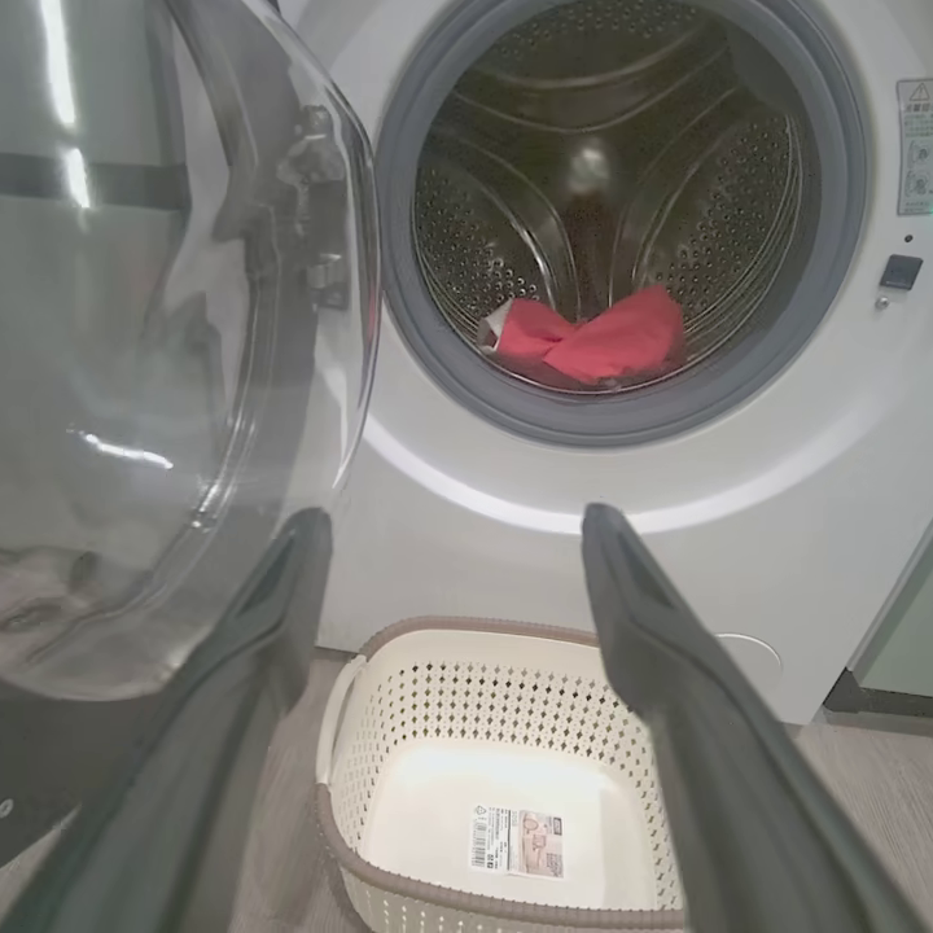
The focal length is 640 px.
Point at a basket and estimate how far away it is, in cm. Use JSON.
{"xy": [490, 807], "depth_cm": 61.2}
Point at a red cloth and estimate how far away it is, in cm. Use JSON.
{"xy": [622, 347], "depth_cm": 58.3}
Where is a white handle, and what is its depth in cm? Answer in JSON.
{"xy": [351, 669], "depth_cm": 52.4}
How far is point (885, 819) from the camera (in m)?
0.638
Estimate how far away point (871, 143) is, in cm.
41.2
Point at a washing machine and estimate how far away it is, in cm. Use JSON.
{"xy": [835, 163], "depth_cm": 41.9}
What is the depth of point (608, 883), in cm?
56.2
